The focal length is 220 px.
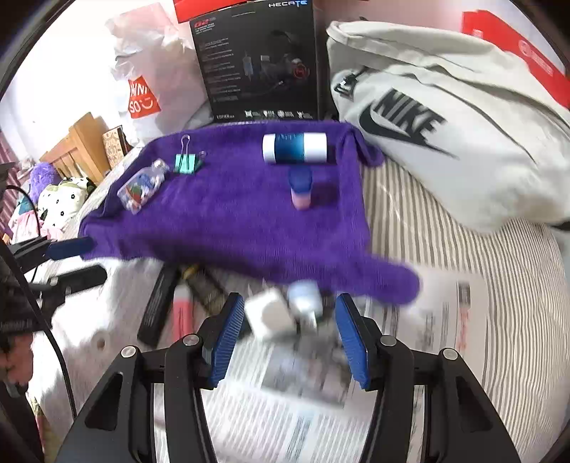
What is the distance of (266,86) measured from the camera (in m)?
0.29

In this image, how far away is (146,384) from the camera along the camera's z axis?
0.06 metres

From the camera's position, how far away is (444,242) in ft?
0.58

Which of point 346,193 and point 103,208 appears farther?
point 103,208

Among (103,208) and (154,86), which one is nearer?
(103,208)

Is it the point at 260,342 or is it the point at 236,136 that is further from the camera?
the point at 236,136

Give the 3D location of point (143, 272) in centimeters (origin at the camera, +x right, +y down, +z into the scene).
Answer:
(-15.3, 3.1, 19.0)

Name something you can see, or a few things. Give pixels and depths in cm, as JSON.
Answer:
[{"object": "purple towel", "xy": [232, 221], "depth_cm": 21.0}, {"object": "pink pen-like tube", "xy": [182, 313], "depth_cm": 15.1}, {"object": "white block", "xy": [269, 317], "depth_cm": 13.4}, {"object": "small blue-capped pink container", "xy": [301, 189], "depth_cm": 18.5}, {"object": "white-and-blue tube", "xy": [295, 148], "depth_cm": 23.1}, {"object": "black bar", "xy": [159, 299], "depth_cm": 16.1}]

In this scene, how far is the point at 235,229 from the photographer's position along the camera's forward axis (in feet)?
0.67

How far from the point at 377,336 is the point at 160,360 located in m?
0.09

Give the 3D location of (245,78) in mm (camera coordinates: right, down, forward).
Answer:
(-72, -270, 281)

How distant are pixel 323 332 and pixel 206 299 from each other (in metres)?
0.09

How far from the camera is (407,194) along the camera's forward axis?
0.716ft

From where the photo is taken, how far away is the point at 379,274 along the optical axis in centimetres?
13.4

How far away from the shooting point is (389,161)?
253 mm

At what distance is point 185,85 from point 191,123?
8.3 centimetres

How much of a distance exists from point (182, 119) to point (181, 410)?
43.9 centimetres

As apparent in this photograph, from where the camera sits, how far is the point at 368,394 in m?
0.12
